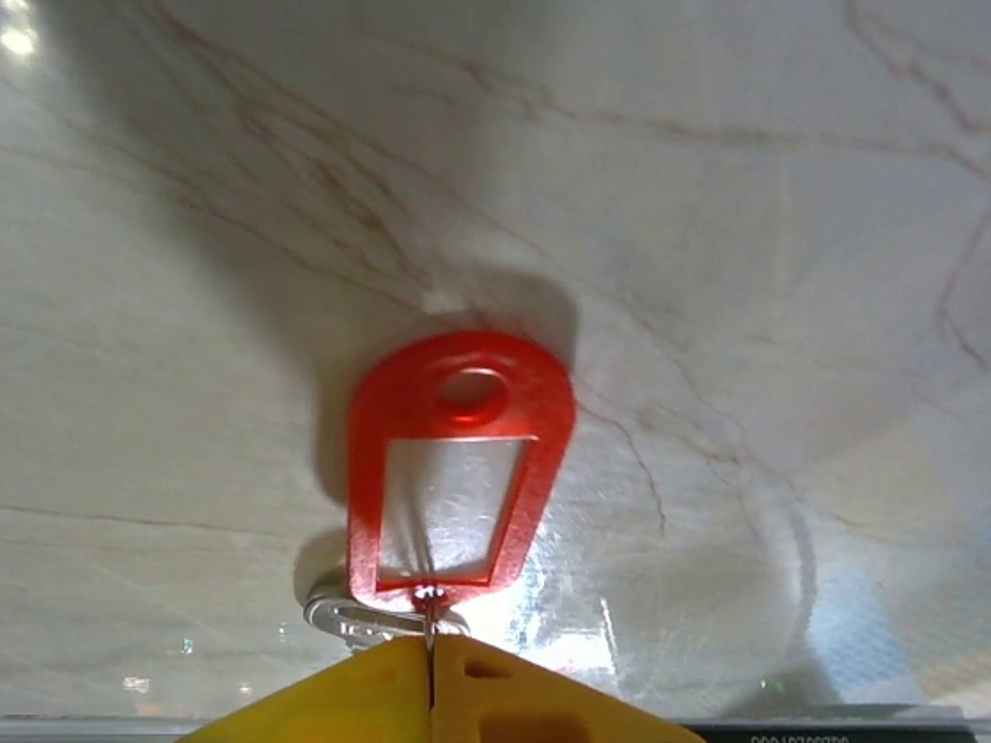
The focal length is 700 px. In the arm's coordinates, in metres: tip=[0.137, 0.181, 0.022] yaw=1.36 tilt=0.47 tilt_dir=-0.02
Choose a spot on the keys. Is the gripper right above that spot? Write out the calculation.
Keys: at (460, 465)
Spot straight below the gripper: (421, 591)
Gap right in the image: about 0.004 m
Gap up in the image: about 0.032 m
Image right, in the arm's axes = (cos(yaw), sin(yaw)) = (cos(1.36), sin(1.36)) = (0.209, 0.978)
Image up, in the arm's axes = (-sin(yaw), cos(yaw)) = (-0.978, 0.209)
Move = gap right * image right + gap up * image up = 0.004 * (0.209, 0.978) + 0.032 * (-0.978, 0.209) = (-0.030, 0.011) m
New position = tip + move = (0.137, 0.181) + (-0.030, 0.011) = (0.107, 0.192) m
Distance to move = sqrt((-0.030)^2 + 0.011^2) = 0.032 m
Lined up (within 0.02 m)? 0.032 >= 0.02, so no
